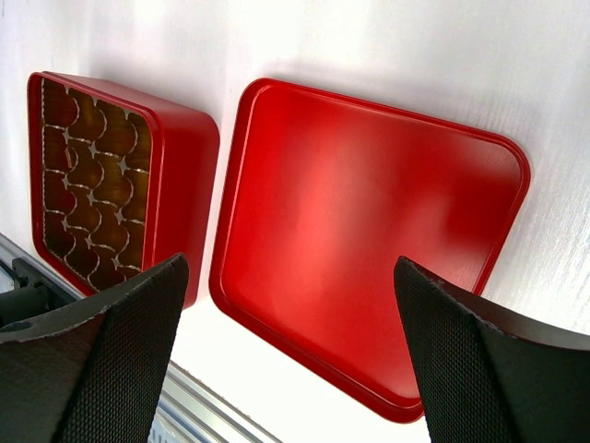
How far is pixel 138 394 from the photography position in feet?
0.341

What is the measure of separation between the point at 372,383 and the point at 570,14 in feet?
0.753

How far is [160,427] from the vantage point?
0.404m

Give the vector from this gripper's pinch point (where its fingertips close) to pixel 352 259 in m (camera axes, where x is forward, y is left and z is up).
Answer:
(0.087, -0.040, -0.007)

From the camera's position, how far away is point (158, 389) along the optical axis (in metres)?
0.118

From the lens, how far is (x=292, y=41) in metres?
0.233

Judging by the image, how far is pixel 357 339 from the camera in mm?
245

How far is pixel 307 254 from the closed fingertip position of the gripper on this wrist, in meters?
0.107

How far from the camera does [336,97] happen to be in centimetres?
22.0

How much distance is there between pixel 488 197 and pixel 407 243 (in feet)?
0.165

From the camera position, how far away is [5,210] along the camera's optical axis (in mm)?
547

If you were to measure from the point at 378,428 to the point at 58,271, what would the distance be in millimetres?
322

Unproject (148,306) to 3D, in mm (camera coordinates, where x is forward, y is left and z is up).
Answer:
(110, 45, -26)

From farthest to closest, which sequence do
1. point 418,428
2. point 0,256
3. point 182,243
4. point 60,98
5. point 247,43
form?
point 0,256, point 60,98, point 182,243, point 247,43, point 418,428

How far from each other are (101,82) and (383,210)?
0.274m

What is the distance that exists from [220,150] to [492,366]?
0.813ft

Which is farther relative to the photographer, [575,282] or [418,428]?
[418,428]

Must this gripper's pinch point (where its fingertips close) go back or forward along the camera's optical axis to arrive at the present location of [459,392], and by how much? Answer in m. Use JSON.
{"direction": "back", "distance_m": 0.060}

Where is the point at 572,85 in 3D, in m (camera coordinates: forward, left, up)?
(0.161, -0.125, 0.061)

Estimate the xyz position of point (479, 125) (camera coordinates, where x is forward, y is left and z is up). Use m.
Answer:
(0.184, -0.094, 0.049)

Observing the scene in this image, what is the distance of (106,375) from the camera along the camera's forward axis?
0.282 ft

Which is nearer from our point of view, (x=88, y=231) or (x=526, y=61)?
(x=526, y=61)

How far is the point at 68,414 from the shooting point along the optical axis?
73 mm

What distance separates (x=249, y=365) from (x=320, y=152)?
0.192 meters

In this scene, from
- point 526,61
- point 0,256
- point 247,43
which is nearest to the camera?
point 526,61

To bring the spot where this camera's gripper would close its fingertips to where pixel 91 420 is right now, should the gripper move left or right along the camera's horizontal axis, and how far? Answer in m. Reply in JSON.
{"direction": "left", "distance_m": 0.044}
